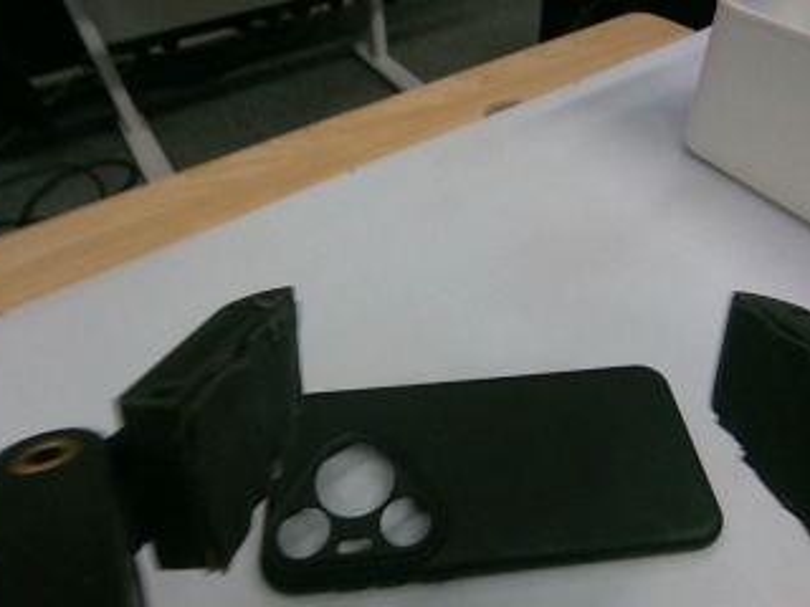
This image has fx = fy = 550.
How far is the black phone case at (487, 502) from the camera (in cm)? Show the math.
Real size ≈ 7.4 cm
Edge pixels: (477, 380), (494, 571)
Size in pixels = sqrt((494 - 477)^2 + (571 - 380)^2) = 192 px
Depth = focal length * real size / size in pixels = 550 * 7.4 / 192 = 21.2 cm
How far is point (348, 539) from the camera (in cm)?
18.8
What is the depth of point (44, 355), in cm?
25.4
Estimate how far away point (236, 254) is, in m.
0.299
